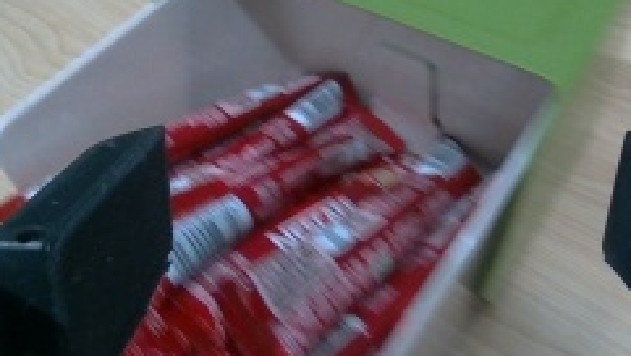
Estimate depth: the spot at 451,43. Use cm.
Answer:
15.3 centimeters
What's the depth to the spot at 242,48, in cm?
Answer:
23.9 centimeters
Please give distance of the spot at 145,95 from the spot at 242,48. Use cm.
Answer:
4.9 centimeters
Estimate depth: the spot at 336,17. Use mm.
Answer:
226 millimeters
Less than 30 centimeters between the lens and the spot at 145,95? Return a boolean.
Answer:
True
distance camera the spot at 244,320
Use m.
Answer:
0.141 meters
